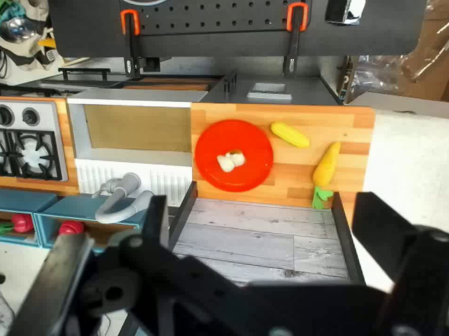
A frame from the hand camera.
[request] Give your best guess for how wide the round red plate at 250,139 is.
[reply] Approximately 18.2 centimeters.
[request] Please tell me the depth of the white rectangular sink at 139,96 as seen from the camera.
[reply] 86.7 centimeters, roughly.
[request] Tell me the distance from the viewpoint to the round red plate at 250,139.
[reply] It's about 76.0 centimeters away.
